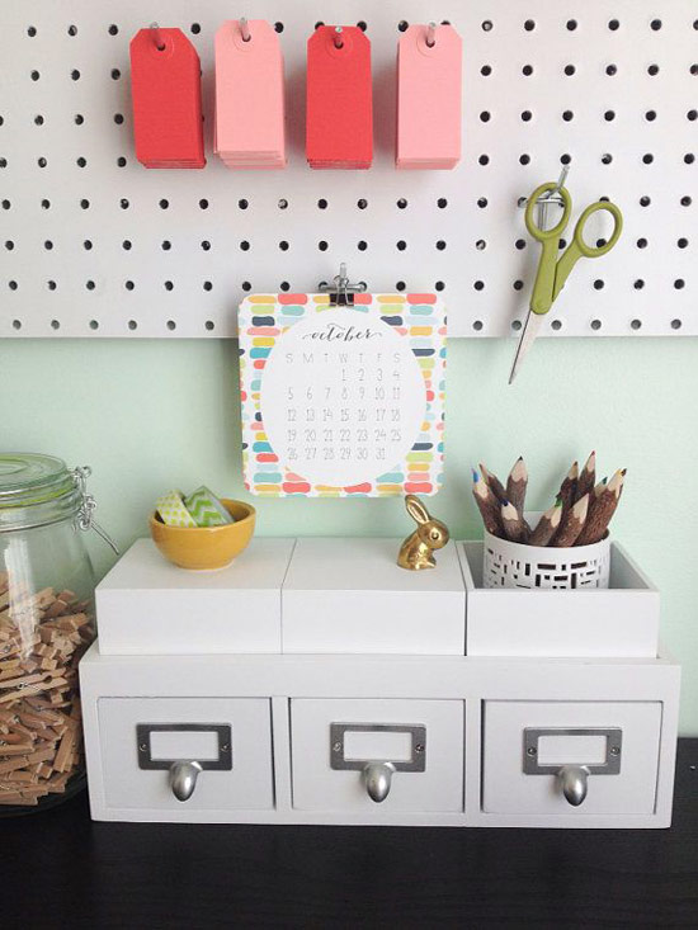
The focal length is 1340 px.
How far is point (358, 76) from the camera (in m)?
0.770
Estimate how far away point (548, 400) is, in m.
0.868
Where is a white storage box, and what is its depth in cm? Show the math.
Location: (562, 613)
Edge pixels: (468, 610), (656, 618)
Span in pixels = sqrt((656 - 468)^2 + (618 - 610)^2) = 188 px
True span: about 11.0 cm
Depth = focal length * true span / span in pixels = 1340 * 11.0 / 188 = 78.4 cm
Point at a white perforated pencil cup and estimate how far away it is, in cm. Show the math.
Location: (545, 563)
Edge pixels: (484, 561), (609, 566)
Span in pixels = sqrt((609 - 484)^2 + (566 - 561)^2) = 125 px
True span: about 7.5 cm
Depth = focal length * true span / span in pixels = 1340 * 7.5 / 125 = 80.4 cm
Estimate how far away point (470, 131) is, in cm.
81.8
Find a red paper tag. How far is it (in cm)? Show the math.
Location: (339, 99)
Edge pixels: (334, 27), (340, 166)
Span in pixels = sqrt((340 - 334)^2 + (166 - 27)^2) = 139 px
True span: about 8.1 cm
Depth = focal length * true span / span in pixels = 1340 * 8.1 / 139 = 78.1 cm
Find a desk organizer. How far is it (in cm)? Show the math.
Location: (375, 695)
Edge pixels: (80, 675), (674, 706)
Span in pixels = sqrt((674 - 80)^2 + (706 - 675)^2) = 595 px
True span: about 35.2 cm
Depth = focal length * true span / span in pixels = 1340 * 35.2 / 595 = 79.3 cm
